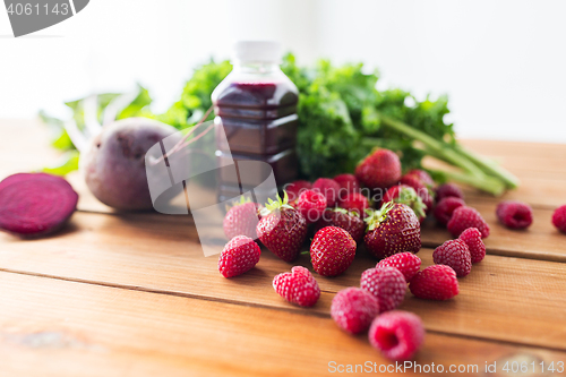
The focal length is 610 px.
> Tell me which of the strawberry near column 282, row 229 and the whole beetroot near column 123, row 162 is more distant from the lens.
whole beetroot
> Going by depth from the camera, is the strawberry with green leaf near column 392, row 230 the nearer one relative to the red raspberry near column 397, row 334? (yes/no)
no
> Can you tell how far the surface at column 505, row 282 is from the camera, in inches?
13.0
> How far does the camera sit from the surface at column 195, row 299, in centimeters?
31.8
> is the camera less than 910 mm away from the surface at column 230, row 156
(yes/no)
yes
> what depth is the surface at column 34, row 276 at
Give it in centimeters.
34.1
